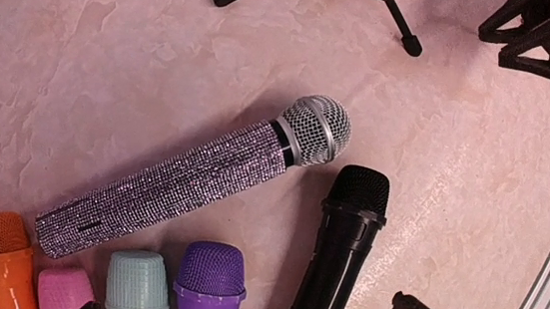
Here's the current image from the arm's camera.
The glittery microphone @ x=309, y=134 — how wide is it in reality?
A. 271 mm
B. 73 mm
C. 141 mm
D. 38 mm
D.
Can you tell how far the black microphone @ x=354, y=206 is from the camera?
A. 460 mm
B. 225 mm
B.
I want the one farther from the camera, the tripod leg @ x=411, y=44 or the glittery microphone @ x=309, y=134.
A. the glittery microphone
B. the tripod leg
B.
